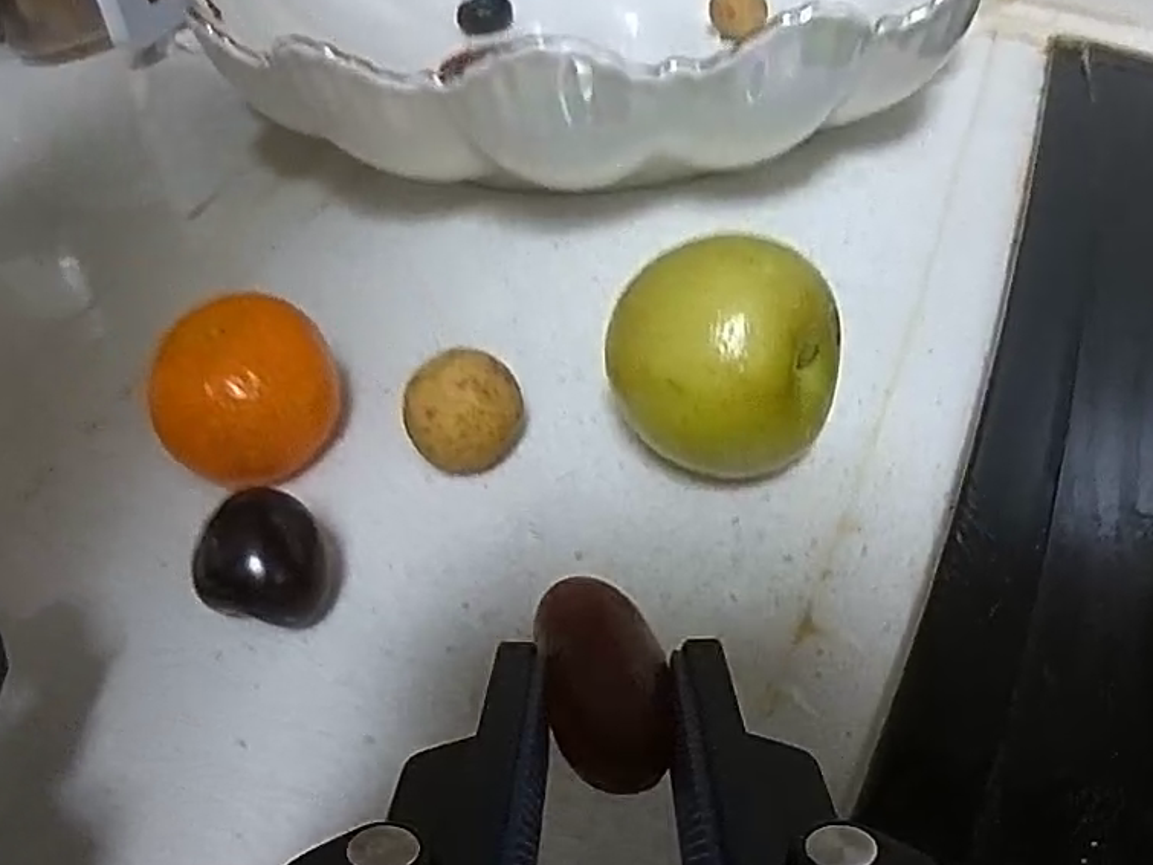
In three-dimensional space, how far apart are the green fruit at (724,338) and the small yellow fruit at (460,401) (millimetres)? 58mm
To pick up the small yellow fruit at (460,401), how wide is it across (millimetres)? 25mm
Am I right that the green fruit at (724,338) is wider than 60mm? no
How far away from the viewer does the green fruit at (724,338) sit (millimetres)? 169mm
